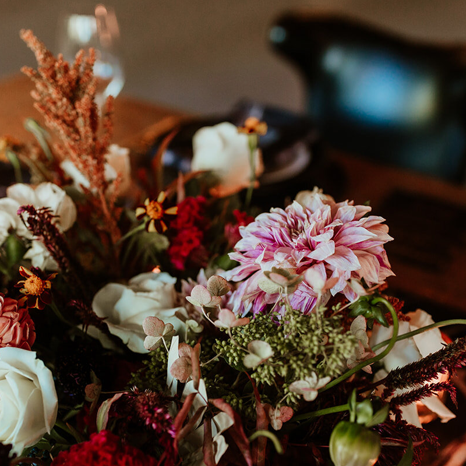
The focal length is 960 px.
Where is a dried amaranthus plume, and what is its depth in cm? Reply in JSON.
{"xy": [76, 123], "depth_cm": 80.1}
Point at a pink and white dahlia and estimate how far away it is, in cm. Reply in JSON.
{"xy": [310, 254], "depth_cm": 71.8}
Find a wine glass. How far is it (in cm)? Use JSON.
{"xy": [101, 43], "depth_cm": 141.0}
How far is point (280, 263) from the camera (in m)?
0.718
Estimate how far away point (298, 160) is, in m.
1.280
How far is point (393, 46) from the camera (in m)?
1.570
